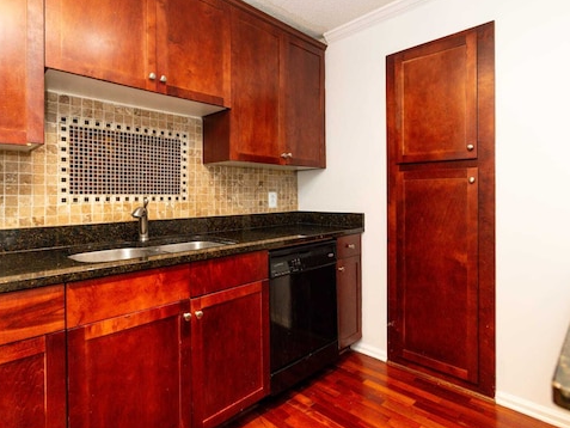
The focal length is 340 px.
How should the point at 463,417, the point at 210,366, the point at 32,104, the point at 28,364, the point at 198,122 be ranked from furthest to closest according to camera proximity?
the point at 198,122, the point at 463,417, the point at 210,366, the point at 32,104, the point at 28,364

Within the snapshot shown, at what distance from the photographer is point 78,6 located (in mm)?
1337

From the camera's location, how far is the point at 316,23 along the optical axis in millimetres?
2395

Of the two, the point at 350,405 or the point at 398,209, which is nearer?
the point at 350,405

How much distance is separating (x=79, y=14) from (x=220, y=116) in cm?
85

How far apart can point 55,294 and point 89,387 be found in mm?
358

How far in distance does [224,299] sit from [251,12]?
1.67 meters

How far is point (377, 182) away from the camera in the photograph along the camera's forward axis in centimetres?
236

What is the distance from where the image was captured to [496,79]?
6.08 feet

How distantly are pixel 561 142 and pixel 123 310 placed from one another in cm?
211

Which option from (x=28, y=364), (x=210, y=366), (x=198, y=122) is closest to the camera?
(x=28, y=364)

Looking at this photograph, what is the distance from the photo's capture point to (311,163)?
2516 mm

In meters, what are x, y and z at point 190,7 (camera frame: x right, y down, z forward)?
(-0.49, -1.06, 1.69)

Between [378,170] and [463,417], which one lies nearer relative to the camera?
[463,417]

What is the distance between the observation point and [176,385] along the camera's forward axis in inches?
55.9

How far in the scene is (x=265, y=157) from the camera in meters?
2.17

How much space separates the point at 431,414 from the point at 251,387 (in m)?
0.95

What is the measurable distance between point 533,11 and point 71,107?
93.5 inches

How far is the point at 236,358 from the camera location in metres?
1.64

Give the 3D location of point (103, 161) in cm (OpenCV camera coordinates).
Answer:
(-96, -28, 176)

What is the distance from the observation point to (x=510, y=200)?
185 cm

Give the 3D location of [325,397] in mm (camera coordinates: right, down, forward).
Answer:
(225, 1032, 1977)

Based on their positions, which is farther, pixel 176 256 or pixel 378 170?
pixel 378 170
